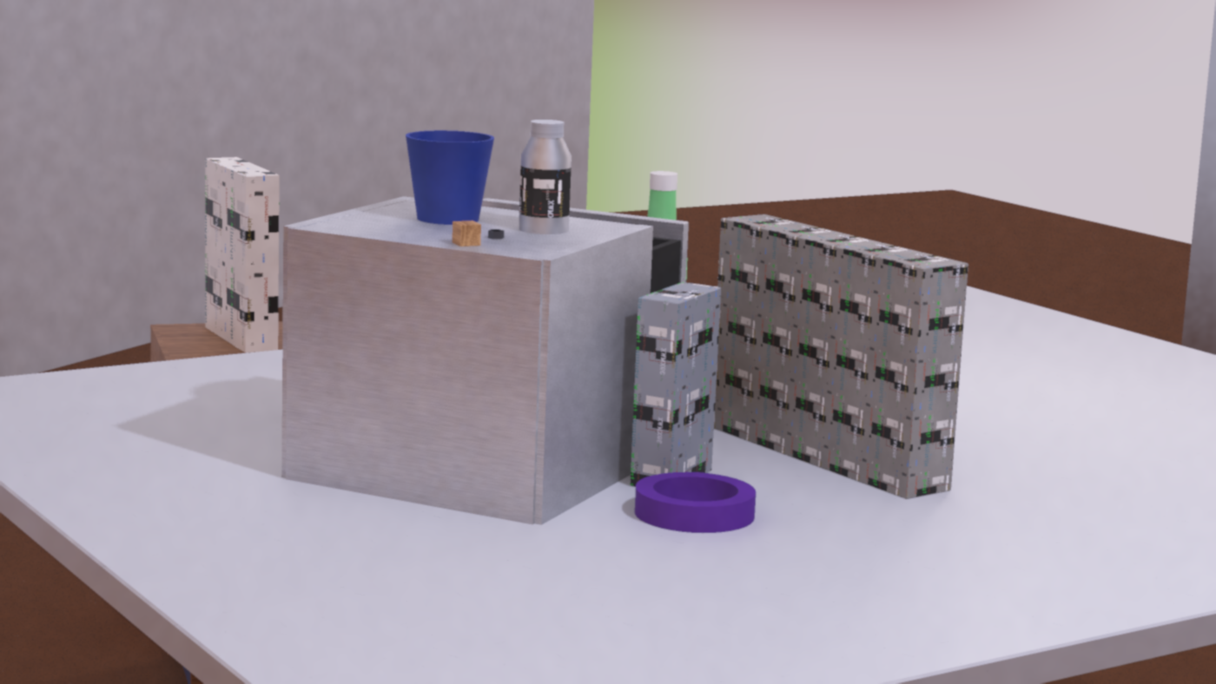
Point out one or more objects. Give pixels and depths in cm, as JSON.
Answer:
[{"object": "cup", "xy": [448, 174], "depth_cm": 202.8}]

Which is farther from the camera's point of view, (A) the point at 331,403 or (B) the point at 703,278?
(B) the point at 703,278

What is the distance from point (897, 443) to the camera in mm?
2066

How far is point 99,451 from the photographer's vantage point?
211.3 cm

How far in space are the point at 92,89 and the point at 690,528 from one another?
3538 mm

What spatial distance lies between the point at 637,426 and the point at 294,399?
31.5cm

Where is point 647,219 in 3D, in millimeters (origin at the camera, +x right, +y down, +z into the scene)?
(39, -122, 2215)

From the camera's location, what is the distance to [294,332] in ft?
6.61

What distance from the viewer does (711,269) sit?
21.944ft

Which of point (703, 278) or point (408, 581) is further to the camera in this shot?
point (703, 278)

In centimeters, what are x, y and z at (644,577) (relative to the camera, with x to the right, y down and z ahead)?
(2.9, 19.2, 181.7)

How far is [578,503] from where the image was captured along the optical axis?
2009 mm

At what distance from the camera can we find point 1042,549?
193.4 cm

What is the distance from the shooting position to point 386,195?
6301 mm

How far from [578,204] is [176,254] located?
205.0cm

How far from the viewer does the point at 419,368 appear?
6.443 ft

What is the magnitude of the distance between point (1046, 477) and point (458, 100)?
4.58m

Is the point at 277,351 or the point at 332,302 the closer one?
the point at 332,302
